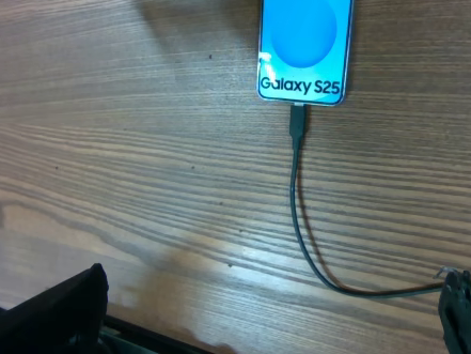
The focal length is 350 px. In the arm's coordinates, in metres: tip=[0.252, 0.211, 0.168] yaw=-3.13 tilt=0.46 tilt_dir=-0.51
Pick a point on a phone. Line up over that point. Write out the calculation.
Phone: at (307, 5)
Going straight down, the gripper lands at: (370, 163)
Offset right in the picture ≈ -0.049 m
Offset up in the picture ≈ 0.111 m
Picture right, in the arm's axes = (cos(yaw), sin(yaw)) = (cos(-3.13), sin(-3.13)) = (-1.000, -0.012)
Picture up, in the arm's axes = (-sin(yaw), cos(yaw)) = (0.012, -1.000)
Move = offset right · picture right + offset up · picture up = -0.049 · (-1.000, -0.012) + 0.111 · (0.012, -1.000) = (0.050, -0.110) m
Goal = tip + move = (0.252, 0.211) + (0.050, -0.110) = (0.302, 0.101) m
Length of the move = √(0.050² + (-0.110)²) = 0.121 m
Lined up already (within 0.02 m)? 0.121 ≥ 0.02, so no
